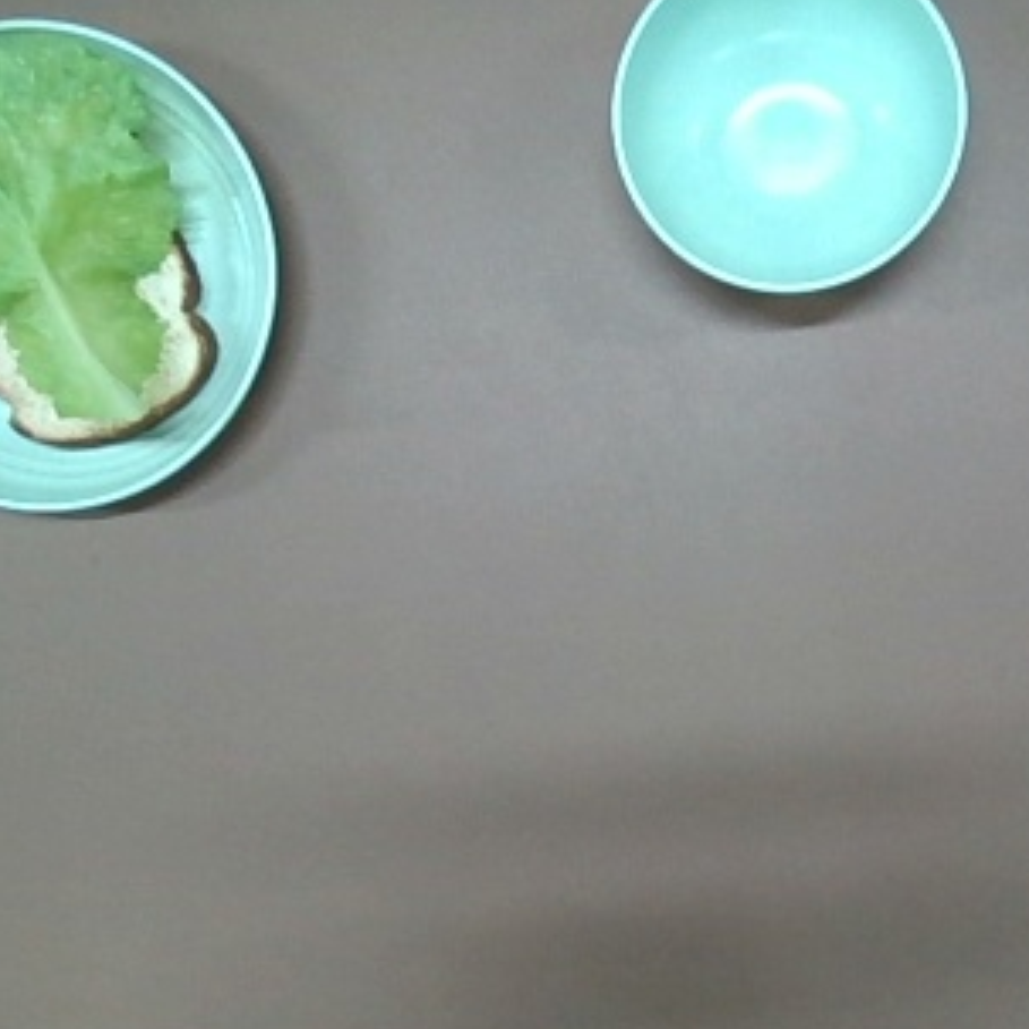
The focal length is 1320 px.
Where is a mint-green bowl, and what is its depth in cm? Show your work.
Position in the image: (786, 106)
Edges: (612, 112), (966, 112)
Span in pixels = 966 - 612 = 354 px
Actual span ≈ 13.5 cm
Depth = focal length · actual span / span in pixels = 1320 · 13.5 / 354 = 50.3 cm
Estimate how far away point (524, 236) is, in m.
0.55
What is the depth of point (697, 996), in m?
0.58
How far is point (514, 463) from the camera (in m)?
0.56
